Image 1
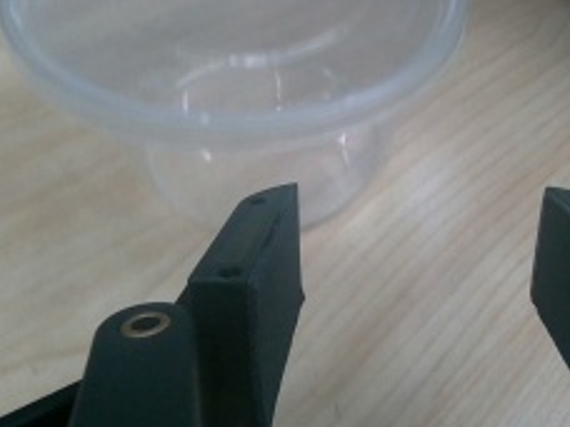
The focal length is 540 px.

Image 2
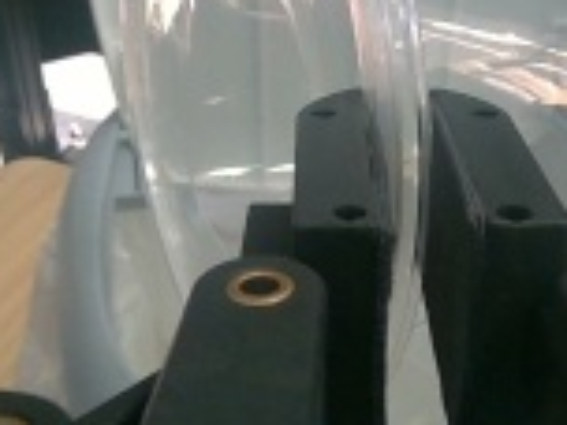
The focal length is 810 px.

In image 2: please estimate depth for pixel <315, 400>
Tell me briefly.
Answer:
From where the picture was taken, pixel <315, 400> is about 2.4 inches away.
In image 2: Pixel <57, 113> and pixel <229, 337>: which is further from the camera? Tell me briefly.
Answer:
For pixel <57, 113> versus pixel <229, 337>, the deeper object is pixel <57, 113>.
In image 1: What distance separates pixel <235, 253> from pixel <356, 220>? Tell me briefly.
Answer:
Pixel <356, 220> lies at a distance from pixel <235, 253> of about 4.0 inches.
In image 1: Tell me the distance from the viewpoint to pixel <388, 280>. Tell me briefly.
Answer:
The estimated depth of pixel <388, 280> from the camera is 6.5 inches.
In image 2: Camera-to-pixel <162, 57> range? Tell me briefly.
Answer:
Pixel <162, 57> sits 8.0 inches from the camera.
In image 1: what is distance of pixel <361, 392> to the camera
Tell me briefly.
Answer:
The camera is separated from pixel <361, 392> by 5.8 inches.
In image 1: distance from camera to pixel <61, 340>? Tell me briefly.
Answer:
From the lens, pixel <61, 340> is about 6.4 inches away.
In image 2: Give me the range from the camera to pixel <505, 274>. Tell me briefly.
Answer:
Pixel <505, 274> has a depth from the camera of 3.1 inches.
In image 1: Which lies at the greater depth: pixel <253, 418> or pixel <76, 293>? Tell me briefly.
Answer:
Between pixel <253, 418> and pixel <76, 293>, the greater distance from the camera belongs to pixel <76, 293>.
